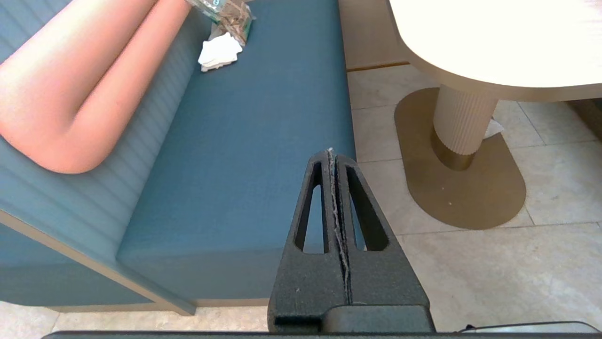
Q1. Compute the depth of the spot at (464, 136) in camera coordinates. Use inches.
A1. Maybe 41.3 inches.

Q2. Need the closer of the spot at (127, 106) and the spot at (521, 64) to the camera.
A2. I'd say the spot at (521, 64).

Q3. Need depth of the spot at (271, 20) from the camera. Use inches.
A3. Estimated at 46.1 inches.

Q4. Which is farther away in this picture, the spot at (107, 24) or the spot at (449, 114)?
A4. I think the spot at (449, 114).

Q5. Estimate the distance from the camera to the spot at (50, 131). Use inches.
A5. Somewhere near 19.7 inches.

